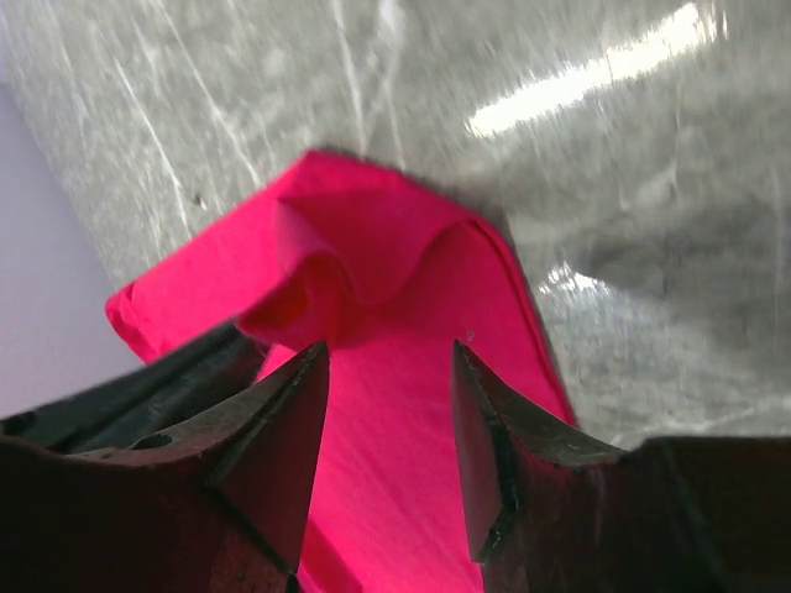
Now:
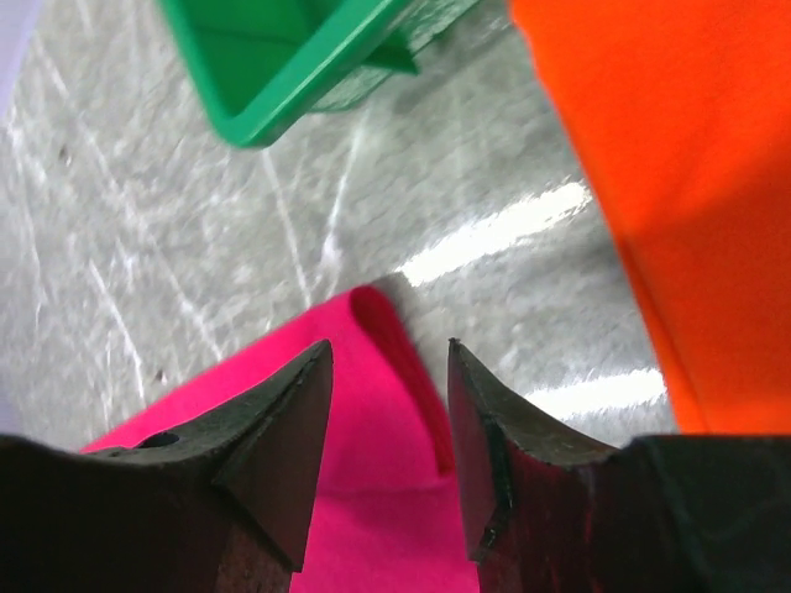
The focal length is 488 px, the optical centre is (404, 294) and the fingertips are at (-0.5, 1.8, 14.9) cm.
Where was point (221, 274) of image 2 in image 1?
[250, 65]
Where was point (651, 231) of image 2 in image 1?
out of view
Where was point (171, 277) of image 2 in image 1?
[195, 73]
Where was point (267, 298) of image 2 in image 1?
[305, 96]
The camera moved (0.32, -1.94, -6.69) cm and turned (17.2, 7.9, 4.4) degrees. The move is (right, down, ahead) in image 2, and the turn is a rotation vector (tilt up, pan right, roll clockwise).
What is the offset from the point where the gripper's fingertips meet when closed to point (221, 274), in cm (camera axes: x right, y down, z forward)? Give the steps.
In image 1: (250, 65)
Lens distortion: small
Corrected for the turn = (250, 65) rotated by (-17.2, -7.9, -4.4) degrees = (178, 233)
Shift in x = 178 - 221 = -43 px
Pixels from centre = 178 - 404 = -226 px
Depth = (focal length * move right - pixels from centre * move ahead) / shift = (488 * 0.32 - (-226) * (-6.69)) / (-43) = (156.16 - 1511.94) / (-43) = -1355.78 / (-43) = 31.5 cm
Right of the camera ~ -11.9 cm
Down from the camera ~ -1.2 cm
From the fingertips = (right, down, depth) - fingertips = (-11.9, -1.2, 31.5) - (-0.5, 1.8, 14.9) = (-11.4, -3.0, 16.6) cm
Between the fingers? no
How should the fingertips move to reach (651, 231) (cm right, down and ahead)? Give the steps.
In image 1: out of view, so can't triangulate
Depth ~ 13.2 cm
Right of the camera = (x - centre x) * depth / focal length = (651 - 404) * 13.2 / 488 = 6.7 cm
Down from the camera = (y - centre y) * depth / focal length = (231 - 294) * 13.2 / 488 = -1.7 cm
From the fingertips = (right, down, depth) - fingertips = (6.7, -1.7, 13.2) - (-0.5, 1.8, 14.9) = (7.2, -3.5, -1.7) cm
Between the fingers? no
